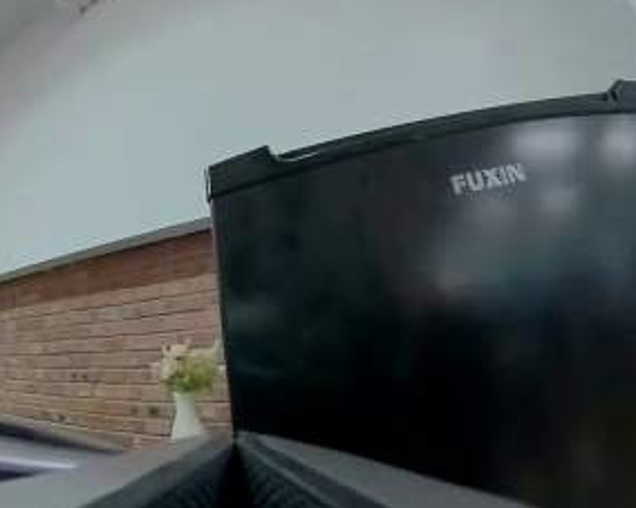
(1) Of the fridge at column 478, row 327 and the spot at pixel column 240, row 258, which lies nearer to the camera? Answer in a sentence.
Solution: In the depth comparison of the fridge at column 478, row 327 and the spot at pixel column 240, row 258, the closer one is the fridge at column 478, row 327.
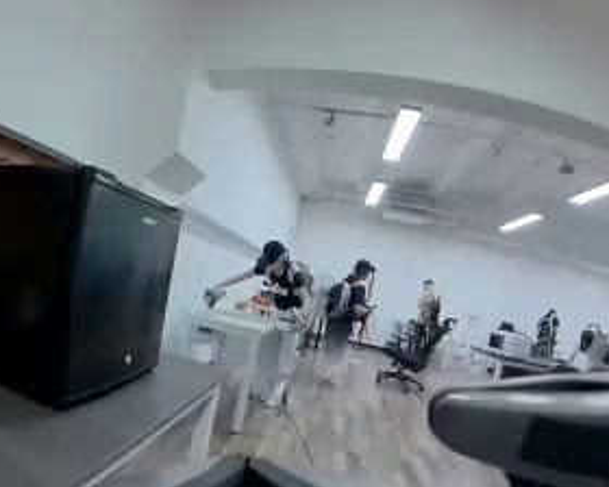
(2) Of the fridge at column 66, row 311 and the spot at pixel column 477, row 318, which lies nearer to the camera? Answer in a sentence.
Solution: In the depth comparison of the fridge at column 66, row 311 and the spot at pixel column 477, row 318, the closer one is the fridge at column 66, row 311.
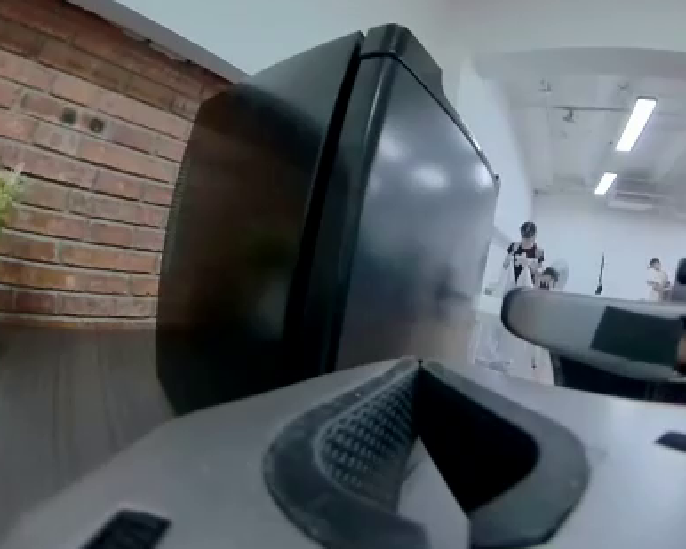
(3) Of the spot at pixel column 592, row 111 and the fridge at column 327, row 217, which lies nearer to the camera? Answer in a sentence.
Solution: In the depth comparison of the spot at pixel column 592, row 111 and the fridge at column 327, row 217, the closer one is the fridge at column 327, row 217.
